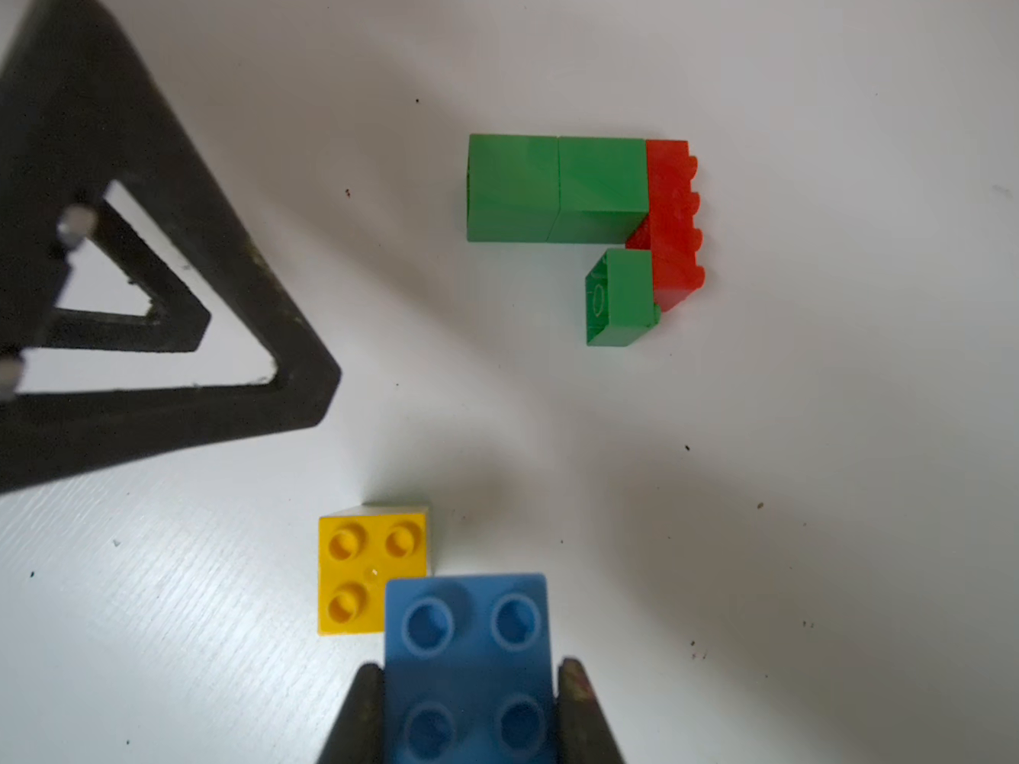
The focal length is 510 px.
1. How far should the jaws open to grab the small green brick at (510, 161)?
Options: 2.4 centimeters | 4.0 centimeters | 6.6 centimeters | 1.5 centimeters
4.0 centimeters
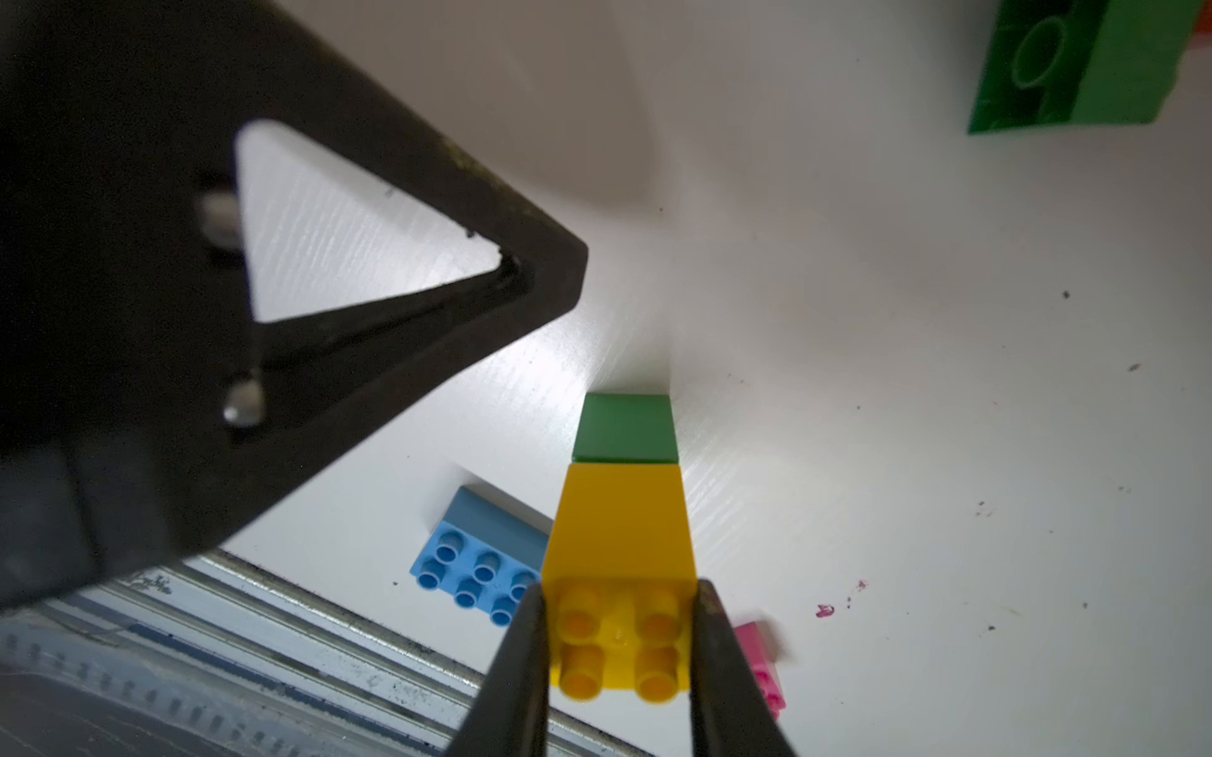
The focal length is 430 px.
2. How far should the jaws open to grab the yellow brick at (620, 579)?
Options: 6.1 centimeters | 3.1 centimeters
3.1 centimeters
